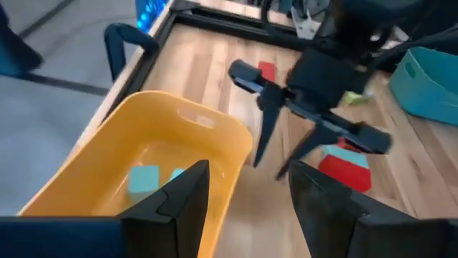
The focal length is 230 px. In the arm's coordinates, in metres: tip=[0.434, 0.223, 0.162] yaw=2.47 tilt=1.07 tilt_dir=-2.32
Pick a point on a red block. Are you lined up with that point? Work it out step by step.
Red block: pixel (343, 168)
Where the gripper would land, going straight down: below the image
Offset right in the image ≈ 0.163 m
Offset up in the image ≈ 0.107 m
Image right, in the arm's axes = (cos(yaw), sin(yaw)) = (cos(2.47), sin(2.47)) = (-0.783, 0.622)
Image up, in the arm's axes = (-sin(yaw), cos(yaw)) = (-0.622, -0.783)
Move = offset right × image right + offset up × image up = 0.163 × (-0.783, 0.622) + 0.107 × (-0.622, -0.783) = (-0.194, 0.018) m
New position = tip + move = (0.434, 0.223) + (-0.194, 0.018) = (0.240, 0.241) m
Distance to move = √((-0.194)² + 0.018²) = 0.195 m
Lined up (within 0.02 m)? 0.195 ≥ 0.02, so no
